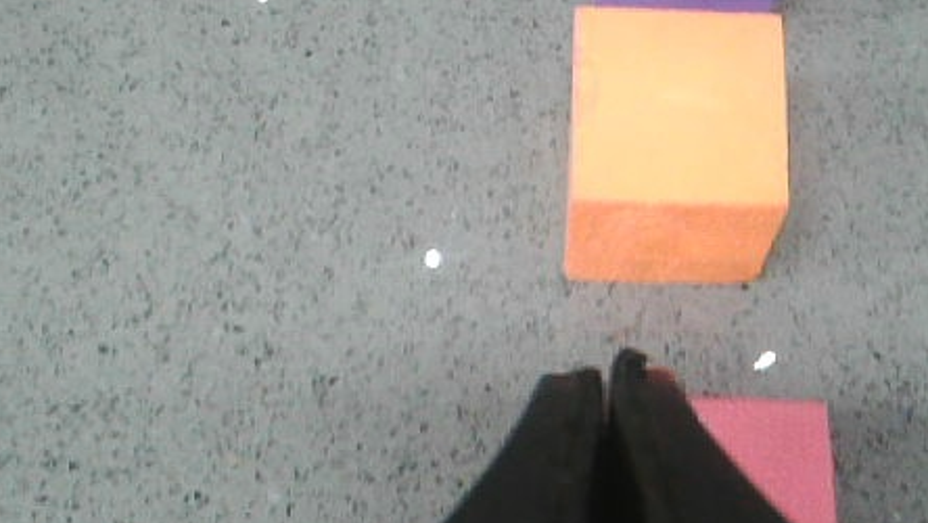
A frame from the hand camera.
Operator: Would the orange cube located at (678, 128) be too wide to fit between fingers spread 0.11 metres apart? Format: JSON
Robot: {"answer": false}
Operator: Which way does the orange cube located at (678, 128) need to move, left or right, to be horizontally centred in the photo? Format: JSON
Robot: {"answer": "left"}
